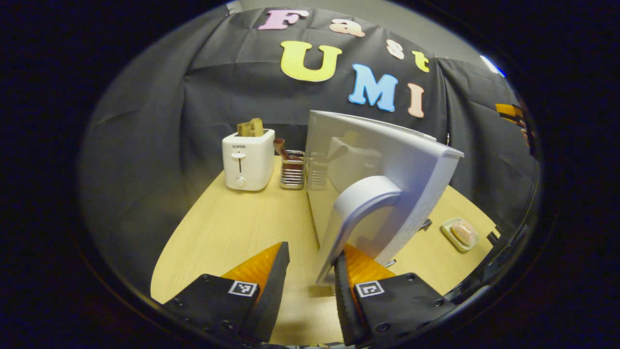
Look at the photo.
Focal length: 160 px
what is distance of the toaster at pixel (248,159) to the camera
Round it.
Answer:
39 cm.
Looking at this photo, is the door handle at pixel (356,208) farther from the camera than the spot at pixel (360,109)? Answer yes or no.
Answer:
No.
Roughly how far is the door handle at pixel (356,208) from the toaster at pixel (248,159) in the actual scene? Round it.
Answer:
37 cm.
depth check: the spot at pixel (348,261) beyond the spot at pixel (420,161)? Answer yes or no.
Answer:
Yes.
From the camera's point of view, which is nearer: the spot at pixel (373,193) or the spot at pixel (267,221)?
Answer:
The spot at pixel (373,193).
